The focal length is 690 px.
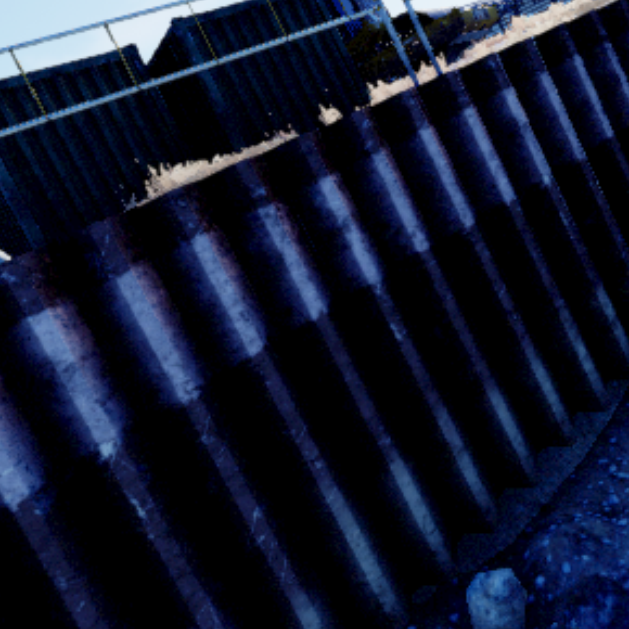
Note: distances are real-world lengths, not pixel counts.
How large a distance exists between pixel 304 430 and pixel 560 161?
11.0 feet

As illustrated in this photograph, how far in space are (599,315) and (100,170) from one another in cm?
720

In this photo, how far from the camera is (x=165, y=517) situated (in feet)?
15.7

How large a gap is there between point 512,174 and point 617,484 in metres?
2.71

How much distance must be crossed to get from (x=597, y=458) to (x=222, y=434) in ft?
10.1

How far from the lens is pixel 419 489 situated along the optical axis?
17.9 feet

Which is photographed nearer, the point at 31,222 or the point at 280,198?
the point at 280,198

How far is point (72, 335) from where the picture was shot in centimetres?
462

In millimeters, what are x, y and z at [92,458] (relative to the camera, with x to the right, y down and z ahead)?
(-1242, 787, 4666)

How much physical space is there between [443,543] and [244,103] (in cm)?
729

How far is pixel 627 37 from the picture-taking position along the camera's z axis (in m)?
6.44

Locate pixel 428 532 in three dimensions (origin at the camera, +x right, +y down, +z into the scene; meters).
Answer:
(0.89, 1.57, 5.43)

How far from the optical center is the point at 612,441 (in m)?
5.81

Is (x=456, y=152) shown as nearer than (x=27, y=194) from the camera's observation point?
Yes

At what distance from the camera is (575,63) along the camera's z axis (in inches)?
240

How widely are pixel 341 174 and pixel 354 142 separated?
27cm

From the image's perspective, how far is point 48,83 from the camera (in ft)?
32.9

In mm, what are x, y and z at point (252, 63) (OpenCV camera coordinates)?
(-928, -3884, 10576)

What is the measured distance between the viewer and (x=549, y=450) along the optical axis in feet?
19.7

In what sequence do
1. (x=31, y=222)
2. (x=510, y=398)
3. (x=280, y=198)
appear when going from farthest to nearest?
(x=31, y=222), (x=510, y=398), (x=280, y=198)

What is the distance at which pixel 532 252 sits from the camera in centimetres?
585

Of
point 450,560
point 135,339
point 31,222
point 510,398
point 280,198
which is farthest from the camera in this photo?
point 31,222

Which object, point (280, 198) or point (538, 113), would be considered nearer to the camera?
point (280, 198)
